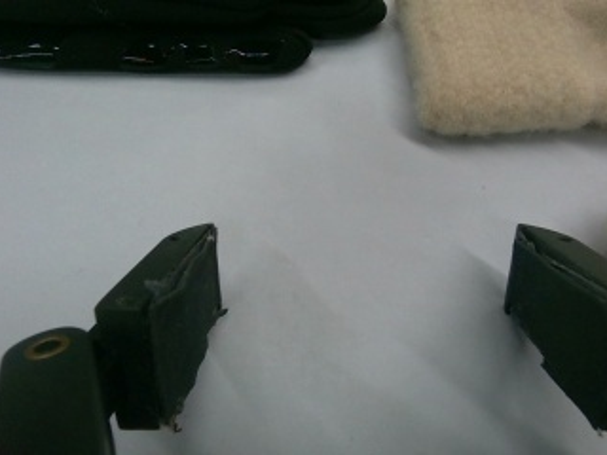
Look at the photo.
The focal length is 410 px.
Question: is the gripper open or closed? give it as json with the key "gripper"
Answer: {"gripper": "open"}

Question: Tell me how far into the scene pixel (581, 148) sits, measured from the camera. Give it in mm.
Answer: Maybe 126 millimeters.

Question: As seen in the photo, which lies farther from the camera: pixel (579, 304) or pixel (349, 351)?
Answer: Probably pixel (349, 351).

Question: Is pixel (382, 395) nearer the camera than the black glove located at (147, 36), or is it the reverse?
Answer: Pixel (382, 395) is in front.

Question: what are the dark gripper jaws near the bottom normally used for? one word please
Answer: gripping

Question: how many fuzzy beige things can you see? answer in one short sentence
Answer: there is one fuzzy beige thing.

